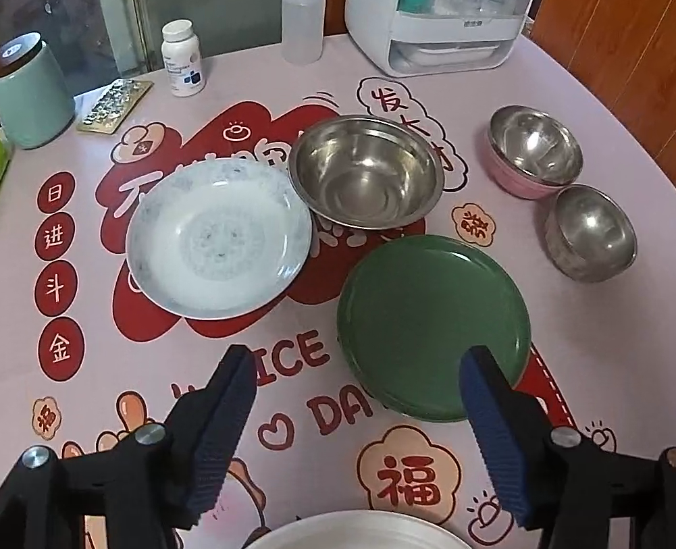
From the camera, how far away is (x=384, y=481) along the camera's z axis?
11.78 inches

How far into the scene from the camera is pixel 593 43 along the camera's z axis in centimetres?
156.1

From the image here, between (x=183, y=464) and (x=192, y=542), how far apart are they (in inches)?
10.57

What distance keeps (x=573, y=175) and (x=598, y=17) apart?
1.849 meters

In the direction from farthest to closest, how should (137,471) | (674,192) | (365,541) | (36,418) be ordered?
(674,192) → (36,418) → (365,541) → (137,471)

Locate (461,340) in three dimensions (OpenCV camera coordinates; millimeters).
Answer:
(109, 59, 356)

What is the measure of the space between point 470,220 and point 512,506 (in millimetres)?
390

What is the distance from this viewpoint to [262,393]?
1.076 feet

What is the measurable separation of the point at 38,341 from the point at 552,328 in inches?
19.96

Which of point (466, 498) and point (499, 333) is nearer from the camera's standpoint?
point (466, 498)

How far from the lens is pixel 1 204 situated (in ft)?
1.298

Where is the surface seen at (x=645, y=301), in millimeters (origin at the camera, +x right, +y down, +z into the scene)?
(365, 38, 396)

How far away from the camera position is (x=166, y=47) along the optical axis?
43.3 centimetres

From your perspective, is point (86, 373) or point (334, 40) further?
point (334, 40)

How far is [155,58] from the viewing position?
21.83 inches

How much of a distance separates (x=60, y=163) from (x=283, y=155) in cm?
29.5

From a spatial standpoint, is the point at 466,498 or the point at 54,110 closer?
the point at 466,498

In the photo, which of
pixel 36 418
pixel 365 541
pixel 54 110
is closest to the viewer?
pixel 365 541

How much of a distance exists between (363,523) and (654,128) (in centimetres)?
205.9

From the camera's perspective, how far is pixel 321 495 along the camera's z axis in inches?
11.47

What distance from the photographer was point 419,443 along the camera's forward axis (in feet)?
1.037

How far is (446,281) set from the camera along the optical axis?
37.8 cm

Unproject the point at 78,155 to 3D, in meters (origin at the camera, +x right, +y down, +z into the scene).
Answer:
(-0.332, -0.145, 0.439)
